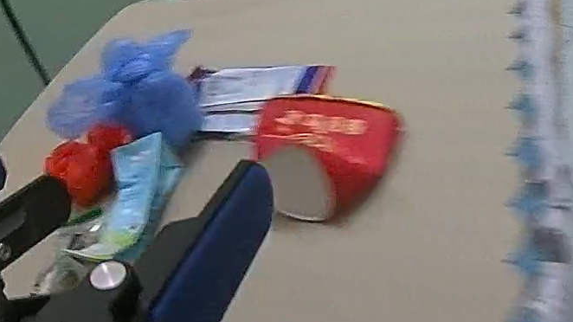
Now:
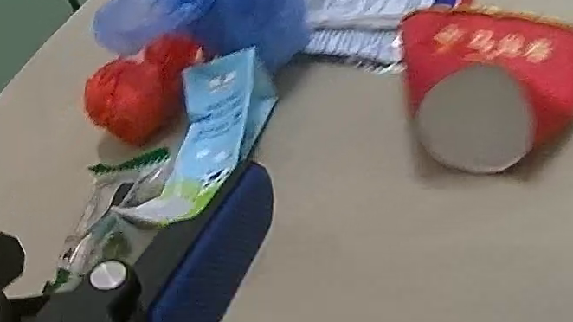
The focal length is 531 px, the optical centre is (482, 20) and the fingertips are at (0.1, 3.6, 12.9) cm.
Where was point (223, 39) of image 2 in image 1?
[139, 125]
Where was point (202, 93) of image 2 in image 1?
[126, 166]
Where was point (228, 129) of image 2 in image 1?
[143, 193]
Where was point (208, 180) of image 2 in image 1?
[129, 230]
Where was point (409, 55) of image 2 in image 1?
[259, 135]
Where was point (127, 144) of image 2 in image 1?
[77, 204]
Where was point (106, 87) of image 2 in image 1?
[59, 164]
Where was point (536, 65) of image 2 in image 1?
[351, 138]
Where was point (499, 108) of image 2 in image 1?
[306, 176]
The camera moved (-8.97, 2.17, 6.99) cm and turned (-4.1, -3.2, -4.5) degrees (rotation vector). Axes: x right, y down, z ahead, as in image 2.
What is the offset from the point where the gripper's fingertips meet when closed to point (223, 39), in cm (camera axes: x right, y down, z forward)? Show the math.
Match in image 1: (139, 125)
Lens distortion: too large to triangulate
Depth by eye ≈ 24.8 cm
Right of the camera ≈ -13.2 cm
Down from the camera ≈ 0.9 cm
Offset = (right, down, depth) - fingertips = (-13.2, 0.9, 24.8) - (0.1, 3.6, 12.9) = (-13.3, -2.7, 11.9) cm
Between the fingers? no
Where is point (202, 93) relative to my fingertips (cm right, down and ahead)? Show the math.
Match in image 1: (126, 166)
Lens distortion: too large to triangulate
Depth by eye ≈ 24.4 cm
Right of the camera ≈ -14.5 cm
Down from the camera ≈ 3.8 cm
Offset = (right, down, depth) - fingertips = (-14.5, 3.8, 24.4) - (0.1, 3.6, 12.9) = (-14.6, 0.2, 11.5) cm
Between the fingers? no
